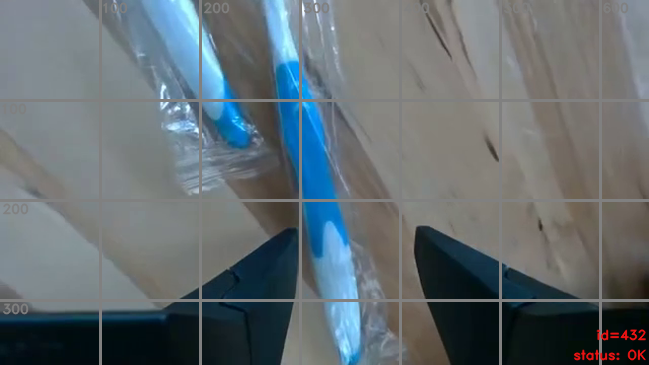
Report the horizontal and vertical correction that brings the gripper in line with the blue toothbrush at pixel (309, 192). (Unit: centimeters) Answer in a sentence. The end effector points straight at the blue toothbrush at pixel (309, 192) after shifting 1.7 centimetres to the left and 1.7 centimetres up.
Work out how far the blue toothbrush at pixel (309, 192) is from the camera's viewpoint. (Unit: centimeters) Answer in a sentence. The blue toothbrush at pixel (309, 192) has a depth from the camera of 10.0 centimetres.
